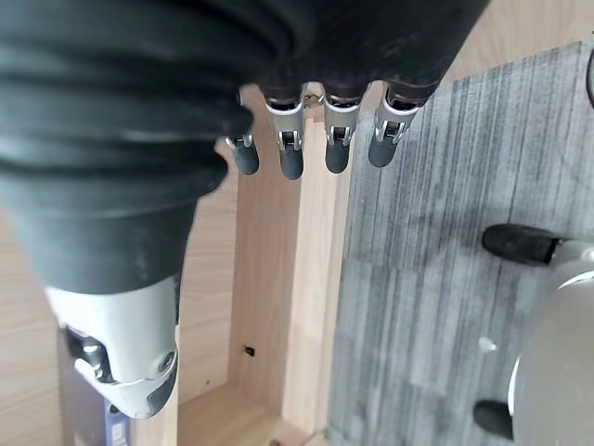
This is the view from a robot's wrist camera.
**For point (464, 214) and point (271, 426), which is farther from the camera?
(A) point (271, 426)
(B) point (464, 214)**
A

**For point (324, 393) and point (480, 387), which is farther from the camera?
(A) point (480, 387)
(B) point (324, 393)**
B

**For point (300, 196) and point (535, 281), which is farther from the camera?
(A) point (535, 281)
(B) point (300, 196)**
B

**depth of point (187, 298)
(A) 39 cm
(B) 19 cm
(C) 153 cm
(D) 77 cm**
D

